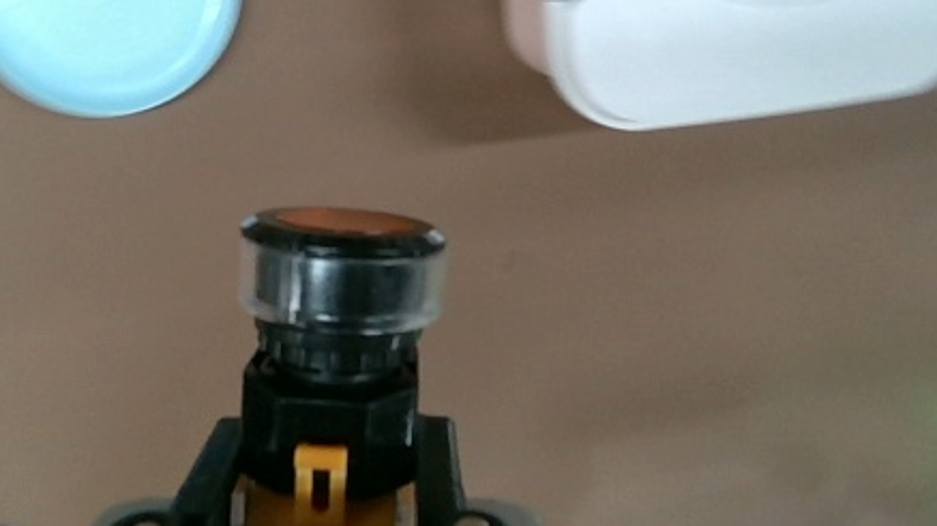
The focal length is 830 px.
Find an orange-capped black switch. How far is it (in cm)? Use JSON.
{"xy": [339, 297], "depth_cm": 13.1}
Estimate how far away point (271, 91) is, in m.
0.626
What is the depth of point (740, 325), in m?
0.776
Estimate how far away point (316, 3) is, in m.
0.619
